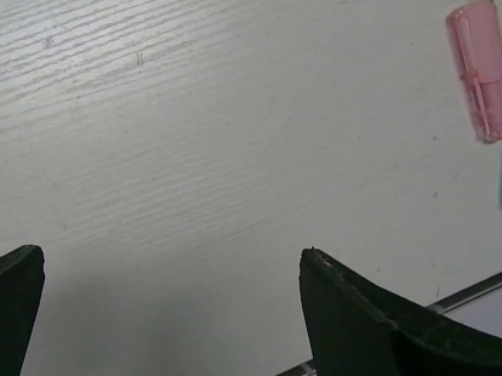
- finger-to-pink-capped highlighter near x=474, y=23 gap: 25.2 cm
